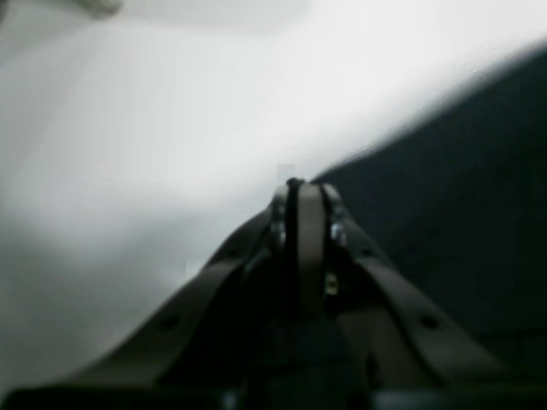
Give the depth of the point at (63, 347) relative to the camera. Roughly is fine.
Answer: approximately 0.25 m
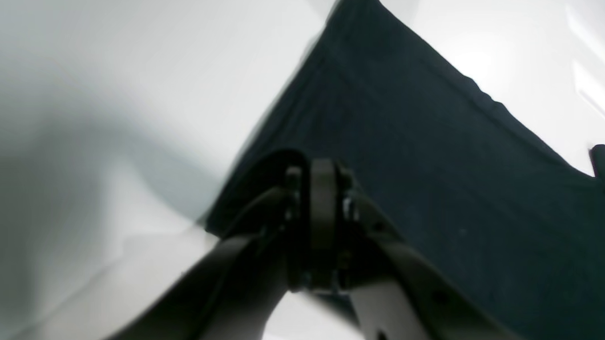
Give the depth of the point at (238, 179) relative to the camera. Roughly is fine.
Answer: approximately 0.21 m
